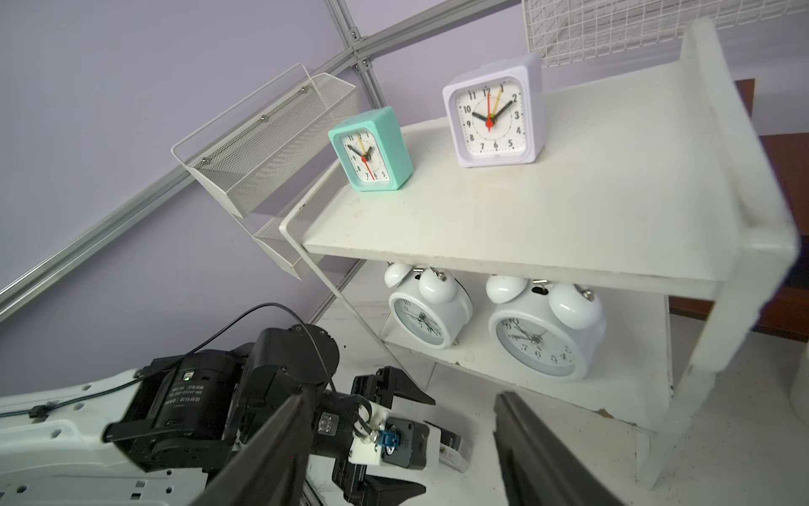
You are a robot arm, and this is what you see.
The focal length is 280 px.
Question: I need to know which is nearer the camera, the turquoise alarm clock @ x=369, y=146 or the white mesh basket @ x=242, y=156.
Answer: turquoise alarm clock

